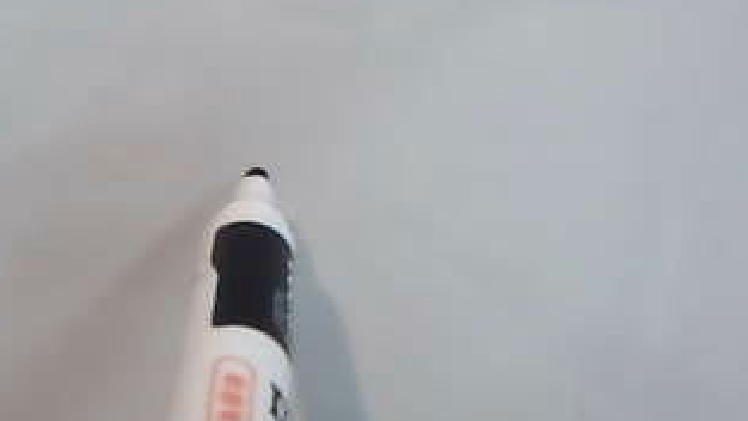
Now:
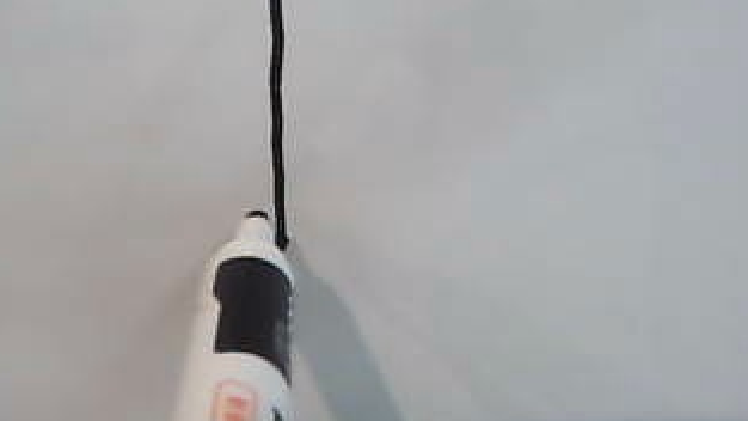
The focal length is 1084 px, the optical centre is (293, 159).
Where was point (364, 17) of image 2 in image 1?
[354, 318]
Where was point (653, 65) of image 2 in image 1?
[553, 373]
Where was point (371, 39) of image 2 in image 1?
[358, 331]
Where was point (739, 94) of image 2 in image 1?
[608, 397]
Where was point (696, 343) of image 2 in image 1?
out of view
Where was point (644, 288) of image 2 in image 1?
out of view
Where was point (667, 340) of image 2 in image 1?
out of view
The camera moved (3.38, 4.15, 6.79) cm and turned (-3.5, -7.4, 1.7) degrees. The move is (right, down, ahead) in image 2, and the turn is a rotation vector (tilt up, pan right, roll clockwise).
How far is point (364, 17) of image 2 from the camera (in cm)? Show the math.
In image 1: (354, 318)
Lens distortion: small
Corrected for the turn = (354, 318) rotated by (3.5, 7.4, -1.7) degrees = (499, 249)
Parallax in y = 249 - 17 = 232 px
Pixels from centre = 249 - 159 = 90 px
Depth = (focal length × move down - pixels from centre × move ahead) / parallax = (1084 × 4.15 - 90 × 6.79) / 232 = (4498.6 - 611.1) / 232 = 3887.5 / 232 = 16.8 cm
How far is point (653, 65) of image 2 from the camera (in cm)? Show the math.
In image 1: (553, 373)
Lens distortion: small
Corrected for the turn = (553, 373) rotated by (3.5, 7.4, -1.7) degrees = (709, 302)
Parallax in y = 302 - 65 = 237 px
Pixels from centre = 302 - 159 = 143 px
Depth = (focal length × move down - pixels from centre × move ahead) / parallax = (1084 × 4.15 - 143 × 6.79) / 237 = (4498.6 - 970.97) / 237 = 3527.63 / 237 = 14.9 cm
